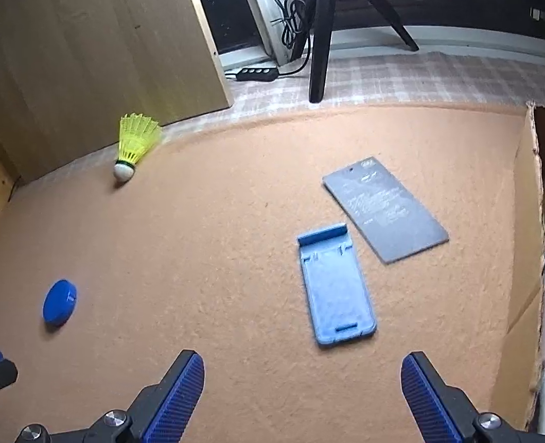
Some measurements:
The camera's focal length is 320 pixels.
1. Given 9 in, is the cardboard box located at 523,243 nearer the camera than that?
Yep
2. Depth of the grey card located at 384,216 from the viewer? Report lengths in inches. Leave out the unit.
8.3
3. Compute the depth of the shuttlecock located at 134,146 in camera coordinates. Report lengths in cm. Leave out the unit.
35.8
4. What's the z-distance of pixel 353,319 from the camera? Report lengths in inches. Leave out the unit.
6.8
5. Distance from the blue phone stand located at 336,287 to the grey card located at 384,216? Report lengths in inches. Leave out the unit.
2.5
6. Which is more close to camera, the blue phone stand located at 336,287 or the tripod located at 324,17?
blue phone stand
